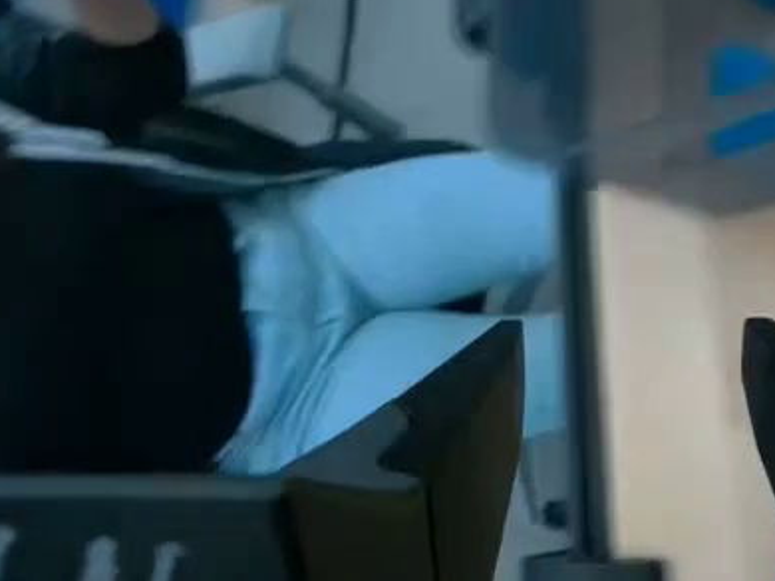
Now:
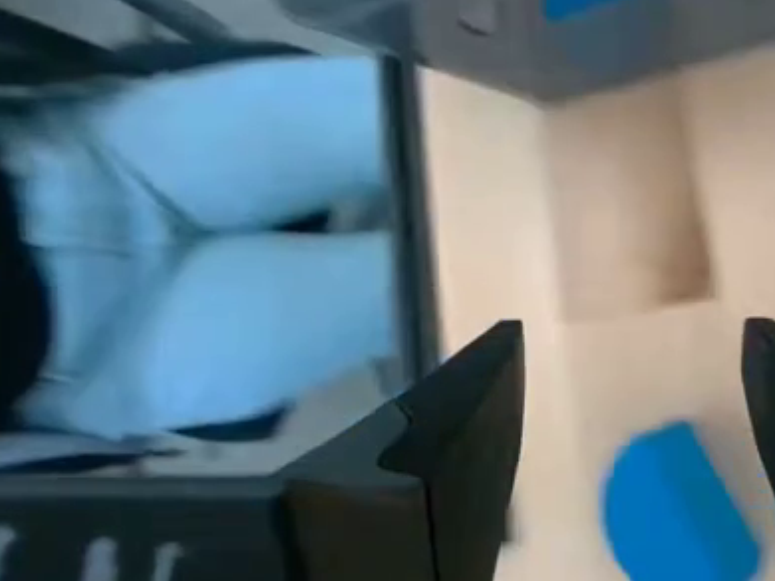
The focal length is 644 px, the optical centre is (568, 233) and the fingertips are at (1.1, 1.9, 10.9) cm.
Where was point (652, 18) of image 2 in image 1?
out of view
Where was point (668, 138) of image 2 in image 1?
out of view
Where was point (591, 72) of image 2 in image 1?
[762, 191]
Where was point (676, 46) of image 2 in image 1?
out of view
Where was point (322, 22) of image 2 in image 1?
[532, 155]
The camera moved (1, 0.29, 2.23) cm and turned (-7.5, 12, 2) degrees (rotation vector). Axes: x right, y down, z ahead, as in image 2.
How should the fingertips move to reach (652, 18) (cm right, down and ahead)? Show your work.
In image 1: out of view, so can't triangulate
Depth by eye ≈ 14.4 cm
Right of the camera = (x − centre x) × depth / focal length = (652 − 568) × 14.4 / 644 = 1.9 cm
Down from the camera = (y − centre y) × depth / focal length = (18 − 233) × 14.4 / 644 = -4.8 cm
From the fingertips = (right, down, depth) − fingertips = (1.9, -4.8, 14.4) − (1.1, 1.9, 10.9) = (0.8, -6.7, 3.5) cm
Is that point where the fingertips would close? no
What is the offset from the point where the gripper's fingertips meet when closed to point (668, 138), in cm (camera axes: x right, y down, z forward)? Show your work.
In image 1: out of view, so can't triangulate
Depth by eye ≈ 17.6 cm
Right of the camera = (x − centre x) × depth / focal length = (668 − 568) × 17.6 / 644 = 2.7 cm
Down from the camera = (y − centre y) × depth / focal length = (138 − 233) × 17.6 / 644 = -2.6 cm
From the fingertips = (right, down, depth) − fingertips = (2.7, -2.6, 17.6) − (1.1, 1.9, 10.9) = (1.6, -4.5, 6.7) cm
Is that point where the fingertips would close? no
